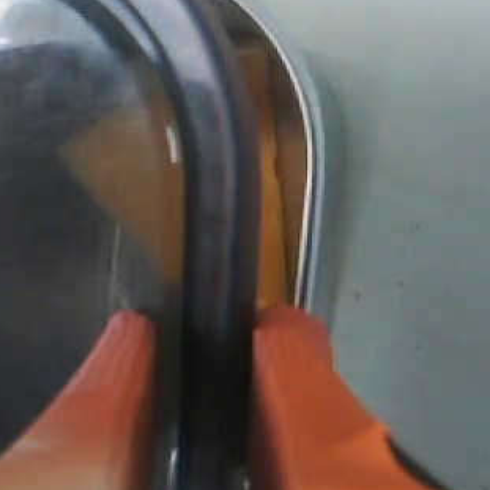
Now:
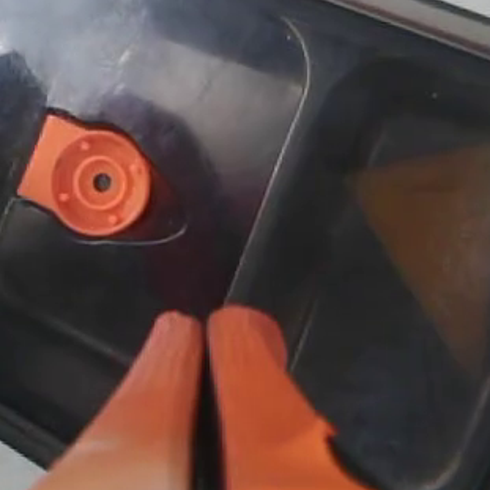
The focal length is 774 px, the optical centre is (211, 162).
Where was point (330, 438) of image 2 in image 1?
on the gripper
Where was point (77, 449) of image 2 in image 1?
on the gripper
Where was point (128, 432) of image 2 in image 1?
on the gripper
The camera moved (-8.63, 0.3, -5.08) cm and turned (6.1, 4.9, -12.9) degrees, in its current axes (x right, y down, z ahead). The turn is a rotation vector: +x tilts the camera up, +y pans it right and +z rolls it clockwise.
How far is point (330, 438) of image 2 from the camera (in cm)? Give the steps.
In image 1: it moves with the camera, so can't triangulate
Depth ≈ 8.2 cm
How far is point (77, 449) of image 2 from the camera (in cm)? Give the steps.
In image 1: it moves with the camera, so can't triangulate
Depth ≈ 7.8 cm
